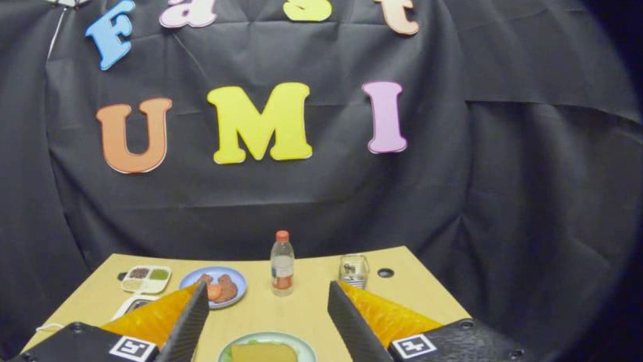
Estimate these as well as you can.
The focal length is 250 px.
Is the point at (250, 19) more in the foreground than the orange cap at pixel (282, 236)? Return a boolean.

false

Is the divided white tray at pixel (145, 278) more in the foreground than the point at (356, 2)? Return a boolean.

true

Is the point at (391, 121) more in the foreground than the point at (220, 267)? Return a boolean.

false

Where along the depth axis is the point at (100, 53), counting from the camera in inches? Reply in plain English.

As far as I can tell, the point at (100, 53) is 23.2 inches from the camera.

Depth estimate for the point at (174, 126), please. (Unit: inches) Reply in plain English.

Along the camera's viewing axis, the point at (174, 126) is 30.7 inches out.

